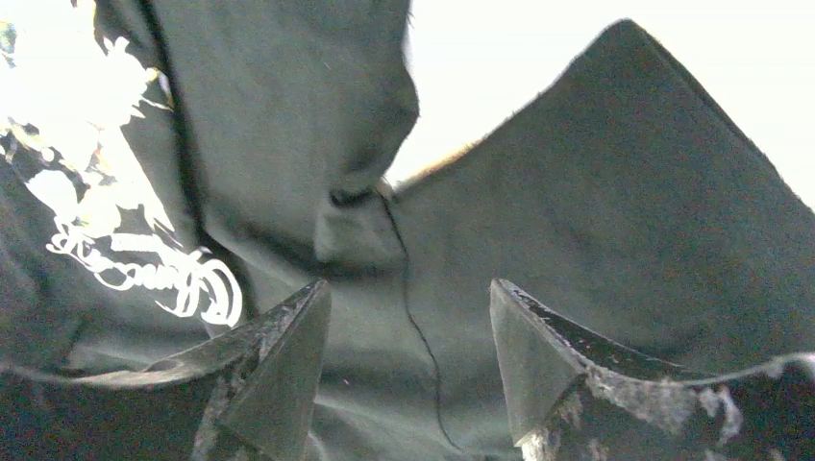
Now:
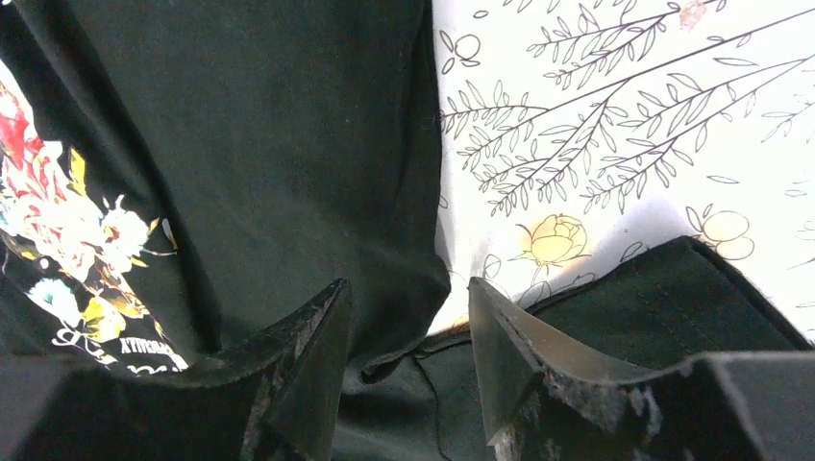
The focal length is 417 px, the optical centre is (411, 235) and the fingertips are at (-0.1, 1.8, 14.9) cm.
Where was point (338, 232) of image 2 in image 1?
[321, 66]
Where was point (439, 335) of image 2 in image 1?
[411, 180]
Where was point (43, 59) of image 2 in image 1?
out of view
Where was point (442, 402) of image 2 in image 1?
[411, 257]
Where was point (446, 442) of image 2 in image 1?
[413, 297]
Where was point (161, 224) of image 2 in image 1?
[160, 77]
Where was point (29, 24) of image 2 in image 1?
out of view
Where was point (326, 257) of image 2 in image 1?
[309, 103]
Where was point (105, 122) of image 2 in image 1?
out of view
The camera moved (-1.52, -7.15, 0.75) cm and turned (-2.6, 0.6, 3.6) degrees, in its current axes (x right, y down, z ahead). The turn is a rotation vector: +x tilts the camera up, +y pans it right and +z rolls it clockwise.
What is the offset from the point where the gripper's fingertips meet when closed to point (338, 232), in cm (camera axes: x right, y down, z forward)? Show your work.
In image 1: (321, 66)
Lens distortion: small
Without the rotation = (321, 66) rotated by (2.6, -0.6, -3.6) degrees = (303, 49)
Disparity in y = 49 - 232 = -183 px
Pixels from centre = 49 - 235 = -186 px
Depth = (focal length × move down - pixels from centre × move ahead) / disparity = (417 × (-7.15) - (-186) × 0.75) / (-183) = (-2981.55 - (-139.5)) / (-183) = -2842.05 / (-183) = 15.5 cm
Right of the camera = (x - centre x) × depth / focal length = (338 - 411) × 15.5 / 417 = -2.7 cm
Down from the camera = (y - centre y) × depth / focal length = (232 - 235) × 15.5 / 417 = -0.1 cm
From the fingertips = (right, down, depth) - fingertips = (-2.7, -0.1, 15.5) - (-0.1, 1.8, 14.9) = (-2.6, -1.9, 0.6) cm
If I closed now, would that point be between the fingertips? no
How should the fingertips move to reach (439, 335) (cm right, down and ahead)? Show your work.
In image 1: (411, 180)
Lens distortion: small
Without the rotation = (411, 180) rotated by (2.6, -0.6, -3.6) degrees = (403, 161)
Disparity in y = 161 - 335 = -174 px
Pixels from centre = 161 - 235 = -74 px
Depth = (focal length × move down - pixels from centre × move ahead) / disparity = (417 × (-7.15) - (-74) × 0.75) / (-174) = (-2981.55 - (-55.5)) / (-174) = -2926.05 / (-174) = 16.8 cm
Right of the camera = (x - centre x) × depth / focal length = (439 - 411) × 16.8 / 417 = 1.1 cm
Down from the camera = (y - centre y) × depth / focal length = (335 - 235) × 16.8 / 417 = 4.0 cm
From the fingertips = (right, down, depth) - fingertips = (1.1, 4.0, 16.8) - (-0.1, 1.8, 14.9) = (1.2, 2.2, 1.9) cm
If I closed now, would that point be between the fingertips? no
